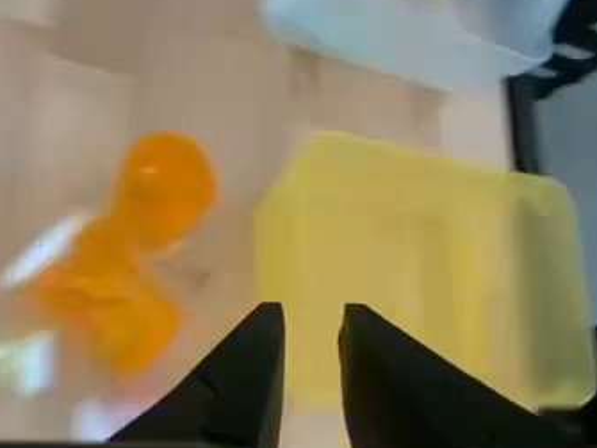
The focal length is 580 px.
Q1. Which one's closer to the fingers, the yellow bin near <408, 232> or the orange bottle near <97, 293>?
A1. orange bottle

